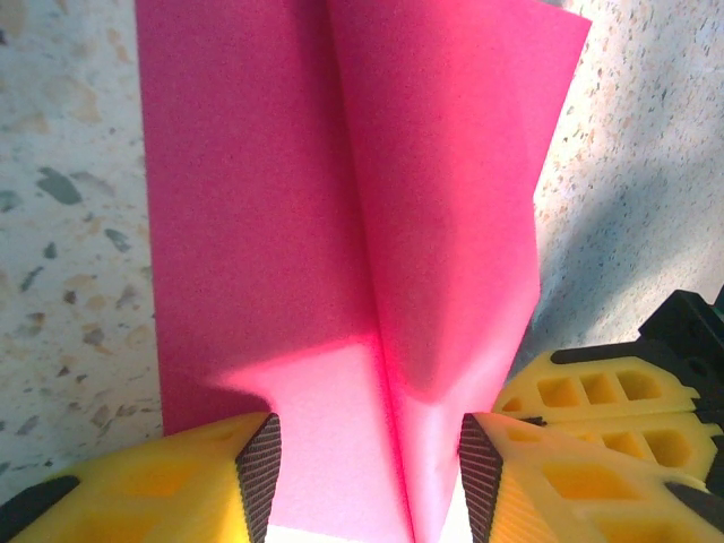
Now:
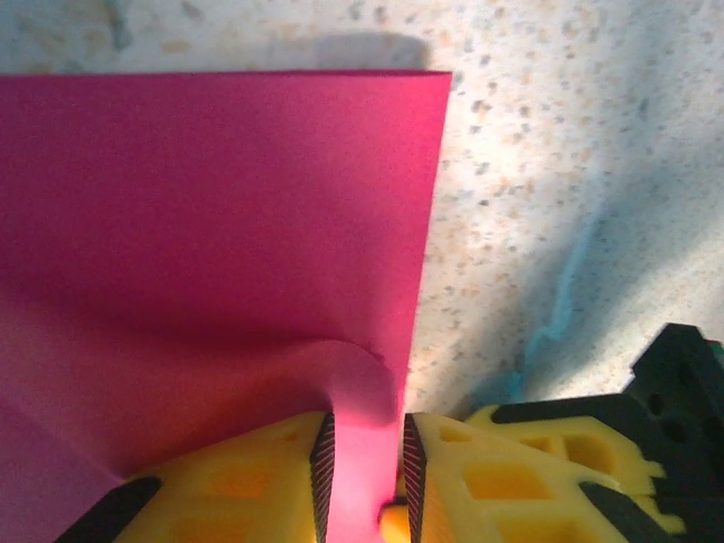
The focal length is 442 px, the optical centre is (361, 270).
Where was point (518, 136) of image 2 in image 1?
[592, 91]
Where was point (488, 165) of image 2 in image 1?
[572, 109]
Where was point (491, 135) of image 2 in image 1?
[578, 85]
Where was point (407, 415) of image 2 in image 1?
on the gripper
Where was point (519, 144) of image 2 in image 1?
[591, 98]
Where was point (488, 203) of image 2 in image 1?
[567, 140]
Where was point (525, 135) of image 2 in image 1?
[596, 92]
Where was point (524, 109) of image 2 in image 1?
[599, 71]
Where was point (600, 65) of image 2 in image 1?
[644, 51]
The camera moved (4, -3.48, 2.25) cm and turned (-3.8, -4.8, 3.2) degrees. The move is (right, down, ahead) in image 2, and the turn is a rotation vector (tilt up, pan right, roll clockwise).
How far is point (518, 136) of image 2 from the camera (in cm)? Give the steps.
In image 1: (592, 91)
Lens distortion: small
Without the rotation = (592, 91) rotated by (3.8, 4.8, -3.2) degrees = (638, 31)
Disparity in x = 638 - 518 = 120 px
Pixels from centre = 638 - 361 = 277 px
Depth = (focal length * move right - pixels from centre * move ahead) / disparity = (442 * 4 - 277 * 2.25) / 120 = (1768 - 623.25) / 120 = 1144.75 / 120 = 9.5 cm
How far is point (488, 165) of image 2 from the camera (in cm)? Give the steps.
In image 1: (572, 109)
Lens distortion: small
Without the rotation = (572, 109) rotated by (3.8, 4.8, -3.2) degrees = (615, 53)
Disparity in x = 615 - 488 = 127 px
Pixels from centre = 615 - 361 = 254 px
Depth = (focal length * move right - pixels from centre * move ahead) / disparity = (442 * 4 - 254 * 2.25) / 127 = (1768 - 571.5) / 127 = 1196.5 / 127 = 9.4 cm
